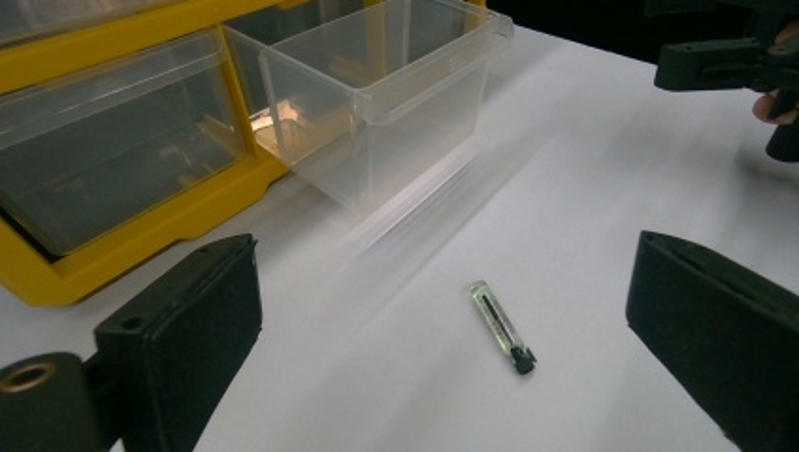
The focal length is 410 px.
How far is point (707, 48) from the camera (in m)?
0.201
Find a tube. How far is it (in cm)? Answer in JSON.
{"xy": [500, 326], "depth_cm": 20.6}
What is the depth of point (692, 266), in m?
0.078
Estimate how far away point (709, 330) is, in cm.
7.5
